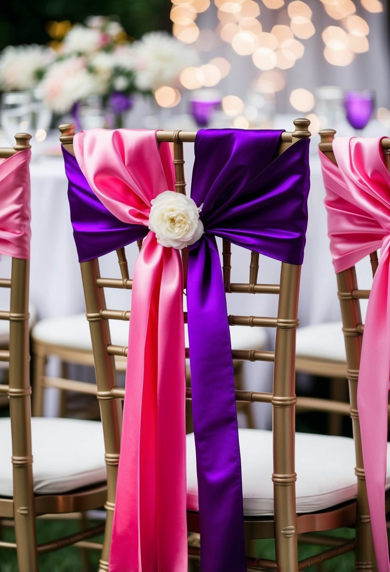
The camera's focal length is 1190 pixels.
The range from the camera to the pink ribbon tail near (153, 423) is 1.80 metres.
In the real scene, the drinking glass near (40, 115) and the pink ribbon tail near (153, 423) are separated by 1.10 metres, point to point.
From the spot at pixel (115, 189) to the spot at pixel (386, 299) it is 0.44 metres.
